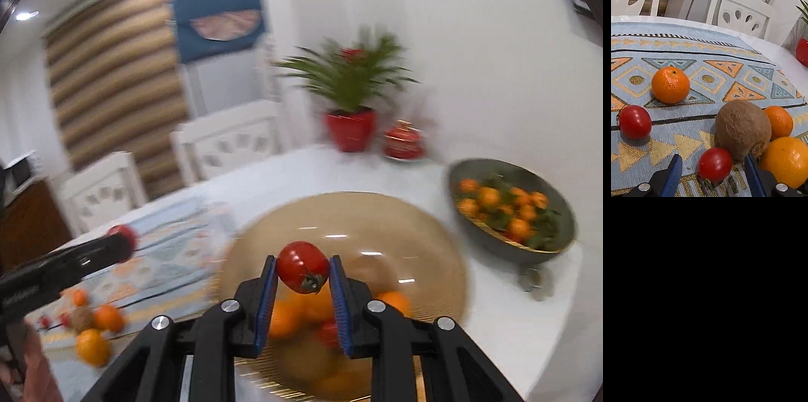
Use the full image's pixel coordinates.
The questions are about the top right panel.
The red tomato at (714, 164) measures 2.9 centimetres across.
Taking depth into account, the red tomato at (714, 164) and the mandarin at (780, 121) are 9.6 centimetres apart.
